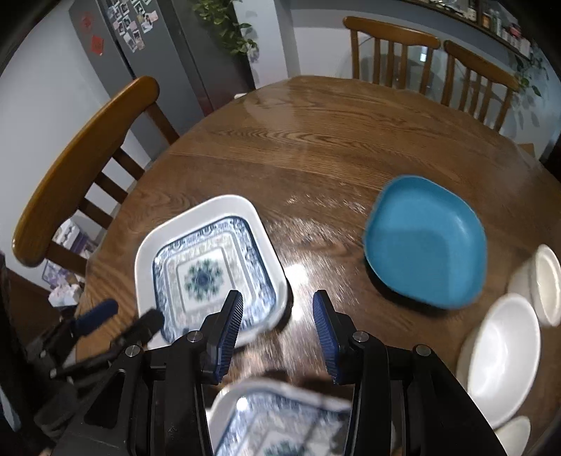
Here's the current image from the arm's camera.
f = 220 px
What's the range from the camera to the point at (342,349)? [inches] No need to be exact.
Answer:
Approximately 3 inches.
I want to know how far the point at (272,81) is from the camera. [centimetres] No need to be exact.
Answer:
It's roughly 103 centimetres from the lens.
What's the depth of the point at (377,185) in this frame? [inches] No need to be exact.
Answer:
9 inches from the camera.
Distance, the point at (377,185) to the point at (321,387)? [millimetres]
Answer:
It's about 217 millimetres.
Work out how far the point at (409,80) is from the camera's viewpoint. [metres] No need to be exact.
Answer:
Roughly 0.70 metres from the viewpoint.
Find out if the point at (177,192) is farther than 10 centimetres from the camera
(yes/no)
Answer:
yes
